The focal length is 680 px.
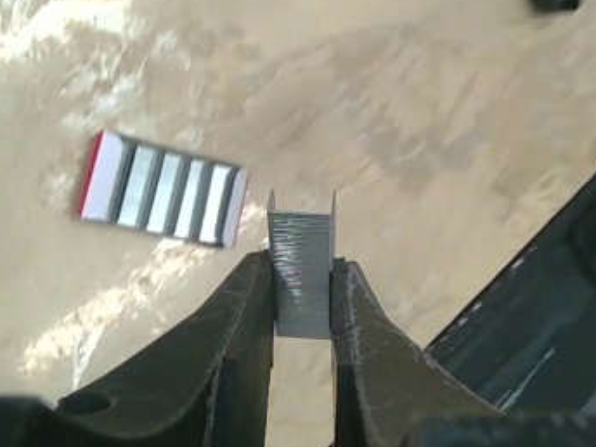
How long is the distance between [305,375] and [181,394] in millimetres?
283

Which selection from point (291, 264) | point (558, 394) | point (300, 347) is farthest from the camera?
point (558, 394)

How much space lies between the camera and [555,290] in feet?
1.434

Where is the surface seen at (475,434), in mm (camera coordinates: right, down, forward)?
(9, 10, 33)

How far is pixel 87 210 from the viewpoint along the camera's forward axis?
28.9 centimetres

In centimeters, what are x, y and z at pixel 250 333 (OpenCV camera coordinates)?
(-0.7, 1.6, 10.2)

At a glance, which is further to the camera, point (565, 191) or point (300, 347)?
point (565, 191)

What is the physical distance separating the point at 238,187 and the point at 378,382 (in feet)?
0.806

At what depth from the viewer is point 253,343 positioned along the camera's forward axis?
0.103 m

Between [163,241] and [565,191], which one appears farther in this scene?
[565,191]

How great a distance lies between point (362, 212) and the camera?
1.214 ft

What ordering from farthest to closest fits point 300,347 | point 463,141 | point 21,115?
point 463,141, point 300,347, point 21,115

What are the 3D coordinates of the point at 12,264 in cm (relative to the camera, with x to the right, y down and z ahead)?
(-11.7, 1.6, 28.7)

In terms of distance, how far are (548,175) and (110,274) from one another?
0.288 m

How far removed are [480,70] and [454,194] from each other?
8.1cm

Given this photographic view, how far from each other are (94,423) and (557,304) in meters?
0.417

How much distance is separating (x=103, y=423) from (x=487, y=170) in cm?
37.6

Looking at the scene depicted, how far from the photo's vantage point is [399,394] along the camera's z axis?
78 millimetres

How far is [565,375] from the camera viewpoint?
1.437 feet

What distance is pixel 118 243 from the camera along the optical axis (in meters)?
0.307

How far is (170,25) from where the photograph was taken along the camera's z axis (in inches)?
12.36

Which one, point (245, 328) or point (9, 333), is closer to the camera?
point (245, 328)

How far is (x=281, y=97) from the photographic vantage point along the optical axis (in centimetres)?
34.4
